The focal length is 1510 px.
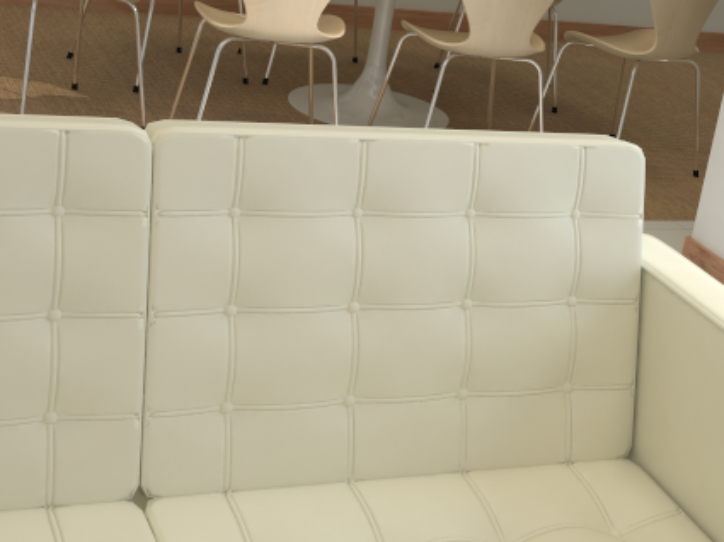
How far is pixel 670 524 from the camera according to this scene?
2.23 meters

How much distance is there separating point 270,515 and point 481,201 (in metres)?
0.54

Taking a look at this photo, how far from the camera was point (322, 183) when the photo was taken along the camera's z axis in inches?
84.0

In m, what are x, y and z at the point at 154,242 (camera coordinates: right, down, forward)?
(-0.27, -0.04, 2.05)

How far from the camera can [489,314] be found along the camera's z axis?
7.43ft

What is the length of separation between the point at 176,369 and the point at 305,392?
0.19 metres

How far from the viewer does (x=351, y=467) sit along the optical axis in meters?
2.21

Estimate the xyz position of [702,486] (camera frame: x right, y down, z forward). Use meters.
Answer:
(0.50, 0.32, 2.22)

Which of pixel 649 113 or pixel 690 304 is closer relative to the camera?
pixel 690 304

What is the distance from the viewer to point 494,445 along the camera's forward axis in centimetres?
229

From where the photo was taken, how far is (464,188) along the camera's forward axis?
2.22 metres

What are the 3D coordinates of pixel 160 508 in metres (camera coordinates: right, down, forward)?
(-0.26, 0.31, 2.08)

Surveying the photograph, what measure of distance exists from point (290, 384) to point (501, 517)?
360mm

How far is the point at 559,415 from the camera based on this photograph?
2.33 metres

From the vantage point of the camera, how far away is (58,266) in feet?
6.59

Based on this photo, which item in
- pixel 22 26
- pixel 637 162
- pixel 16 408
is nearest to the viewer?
pixel 16 408

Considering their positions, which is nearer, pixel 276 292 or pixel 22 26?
pixel 276 292

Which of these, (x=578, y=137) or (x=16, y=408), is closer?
(x=16, y=408)

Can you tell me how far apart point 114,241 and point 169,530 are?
1.26 feet

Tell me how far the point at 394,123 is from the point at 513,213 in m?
3.36

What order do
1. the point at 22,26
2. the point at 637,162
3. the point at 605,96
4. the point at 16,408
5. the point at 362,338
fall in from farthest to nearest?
1. the point at 605,96
2. the point at 22,26
3. the point at 637,162
4. the point at 362,338
5. the point at 16,408

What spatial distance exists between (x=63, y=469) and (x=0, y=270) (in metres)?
0.28

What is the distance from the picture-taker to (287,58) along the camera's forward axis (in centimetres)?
627
